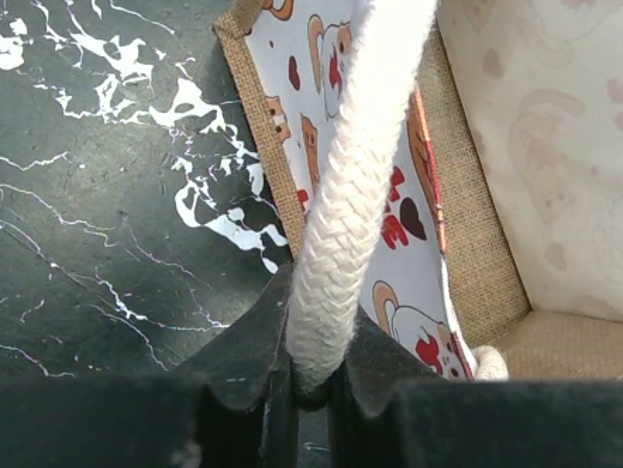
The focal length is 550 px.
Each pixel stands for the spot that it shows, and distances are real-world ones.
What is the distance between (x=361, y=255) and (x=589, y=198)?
226mm

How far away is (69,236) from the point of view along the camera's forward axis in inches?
10.17

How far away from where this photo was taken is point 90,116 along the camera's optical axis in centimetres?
26.1

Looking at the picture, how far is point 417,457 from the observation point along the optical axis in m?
0.031

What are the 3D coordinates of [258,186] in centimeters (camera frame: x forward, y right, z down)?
(28.7, -2.7, -2.5)

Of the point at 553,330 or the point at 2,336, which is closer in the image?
the point at 2,336

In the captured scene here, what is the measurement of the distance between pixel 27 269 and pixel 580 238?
26.5cm

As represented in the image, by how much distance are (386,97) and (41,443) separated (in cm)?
5.5

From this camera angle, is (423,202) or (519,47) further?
(519,47)

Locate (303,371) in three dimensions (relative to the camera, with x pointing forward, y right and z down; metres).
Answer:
(0.083, -0.001, 0.020)

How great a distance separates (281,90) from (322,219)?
18.7 cm

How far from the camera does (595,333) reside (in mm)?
264

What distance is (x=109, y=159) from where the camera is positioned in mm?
264

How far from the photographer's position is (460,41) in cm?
28.6

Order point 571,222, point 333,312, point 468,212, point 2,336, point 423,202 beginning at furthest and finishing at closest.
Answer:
point 468,212 → point 571,222 → point 2,336 → point 423,202 → point 333,312

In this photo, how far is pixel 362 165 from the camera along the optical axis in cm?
7.1

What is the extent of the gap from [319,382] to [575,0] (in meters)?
0.215

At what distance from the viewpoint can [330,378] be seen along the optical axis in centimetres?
8.5

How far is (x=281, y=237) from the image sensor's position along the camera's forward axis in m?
0.291

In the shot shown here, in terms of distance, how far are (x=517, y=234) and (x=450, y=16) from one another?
12.5 cm

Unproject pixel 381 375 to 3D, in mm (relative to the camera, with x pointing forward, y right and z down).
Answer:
(76, 10, 19)

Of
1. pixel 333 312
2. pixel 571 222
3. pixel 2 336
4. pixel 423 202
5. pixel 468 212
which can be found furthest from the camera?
pixel 468 212

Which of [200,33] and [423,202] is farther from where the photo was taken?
[200,33]
